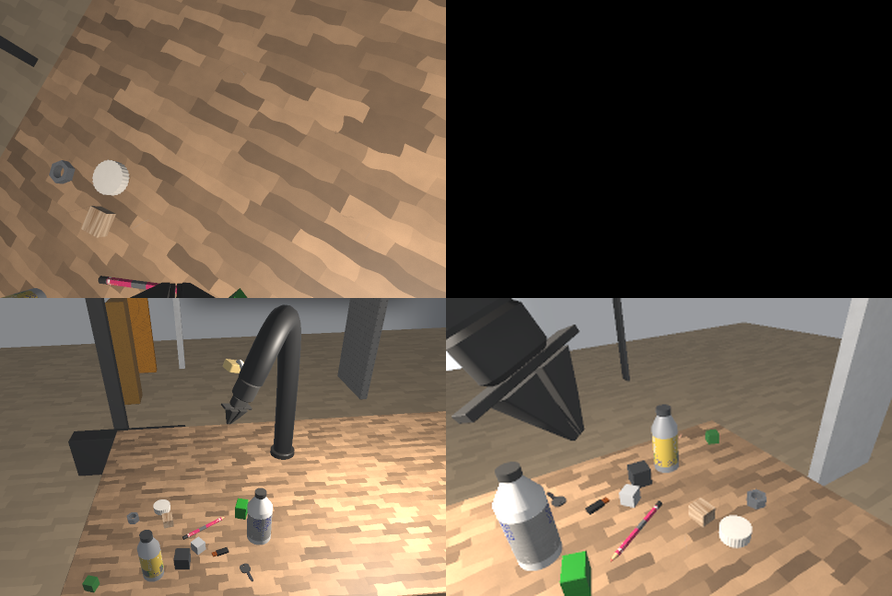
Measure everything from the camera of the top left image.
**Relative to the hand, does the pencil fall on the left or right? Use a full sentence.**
The side of the gripper that the pencil is on is the left.

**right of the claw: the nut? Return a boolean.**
false

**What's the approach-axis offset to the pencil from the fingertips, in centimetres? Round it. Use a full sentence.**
Moving straight along its axis, the tool tip reaches the level of the pencil after 27 centimetres.

